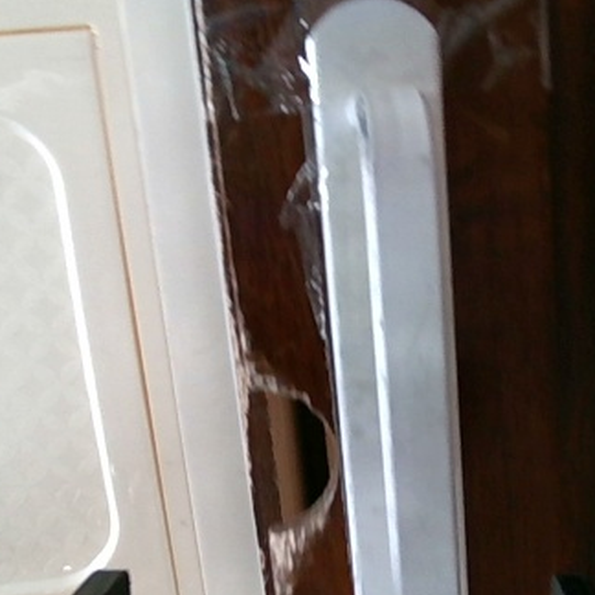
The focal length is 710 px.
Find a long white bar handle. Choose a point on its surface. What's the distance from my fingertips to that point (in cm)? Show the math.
Where the fingertips would meet: pixel (336, 549), depth ~ 16.3 cm
Long white bar handle: pixel (373, 52), depth ~ 14.0 cm
Forward = object depth - fingertip depth = 14.0 - 16.3 = -2.3 cm
Right of the fingertips ~ 0.9 cm
Down from the fingertips ~ -10.5 cm
Total distance = sqrt(forward**2 + right**2 + down**2) = sqrt((-2.3)**2 + 0.9**2 + (-10.5)**2) = 10.8 cm
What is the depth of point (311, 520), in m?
0.198
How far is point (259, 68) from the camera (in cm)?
16.1
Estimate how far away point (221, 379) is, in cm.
31.0
